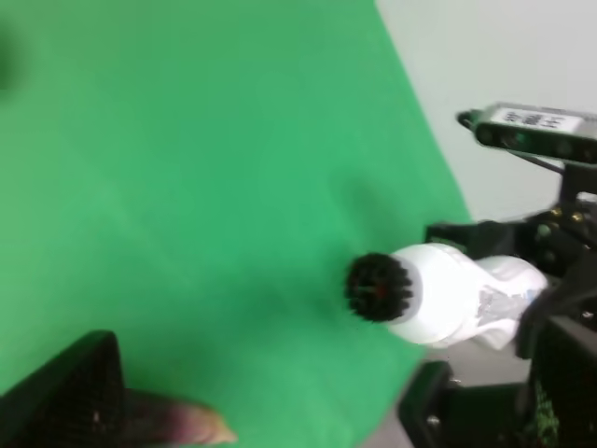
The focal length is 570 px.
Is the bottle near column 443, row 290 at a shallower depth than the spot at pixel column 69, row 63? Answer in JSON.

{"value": true}

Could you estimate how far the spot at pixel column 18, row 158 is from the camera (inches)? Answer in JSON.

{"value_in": 15.4}

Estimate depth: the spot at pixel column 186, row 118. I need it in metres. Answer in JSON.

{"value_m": 0.504}

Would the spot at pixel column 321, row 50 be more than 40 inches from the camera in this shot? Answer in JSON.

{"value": false}

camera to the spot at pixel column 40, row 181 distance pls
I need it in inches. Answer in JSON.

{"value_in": 15.7}

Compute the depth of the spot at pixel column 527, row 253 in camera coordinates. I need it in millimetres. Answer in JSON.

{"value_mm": 348}

